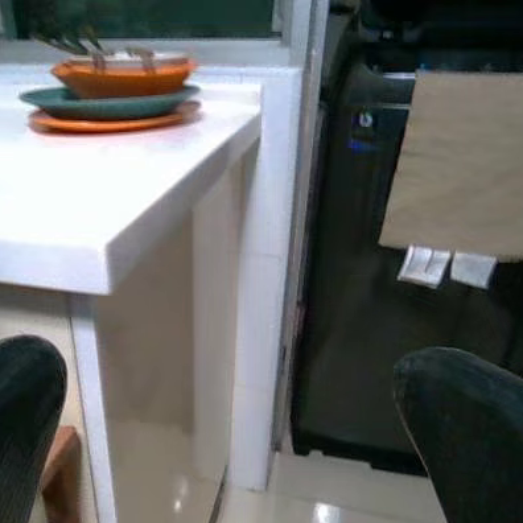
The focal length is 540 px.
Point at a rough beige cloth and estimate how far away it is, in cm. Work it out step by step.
Pixel: (499, 159)
Edges: (488, 254), (504, 74)
Size in pixels = sqrt((504 - 488)^2 + (254 - 74)^2) = 181 px
True size: about 27.7 cm
Distance = focal length * true size / size in pixels = 540 * 27.7 / 181 = 82.6 cm
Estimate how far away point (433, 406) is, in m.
0.089
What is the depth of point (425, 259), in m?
0.936
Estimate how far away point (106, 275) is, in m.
0.331
